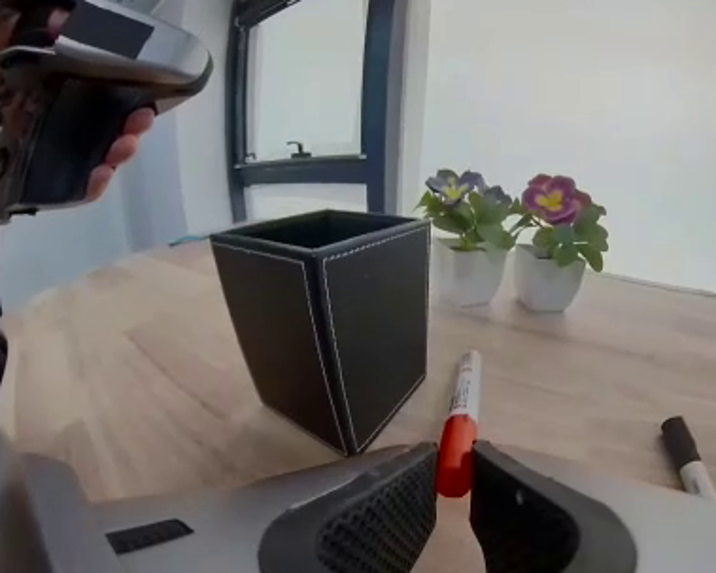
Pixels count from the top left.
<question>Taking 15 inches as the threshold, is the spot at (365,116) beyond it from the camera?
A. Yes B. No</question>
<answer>A</answer>
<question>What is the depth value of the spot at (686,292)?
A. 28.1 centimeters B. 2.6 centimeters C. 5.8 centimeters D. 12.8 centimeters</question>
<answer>A</answer>
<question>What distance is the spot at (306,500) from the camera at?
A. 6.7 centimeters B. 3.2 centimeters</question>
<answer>A</answer>
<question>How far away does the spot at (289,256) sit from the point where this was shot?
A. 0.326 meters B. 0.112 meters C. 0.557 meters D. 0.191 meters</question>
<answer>B</answer>
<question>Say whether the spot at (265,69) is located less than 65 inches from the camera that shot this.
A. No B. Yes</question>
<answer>B</answer>
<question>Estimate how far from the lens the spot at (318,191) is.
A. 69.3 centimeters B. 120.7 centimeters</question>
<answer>B</answer>
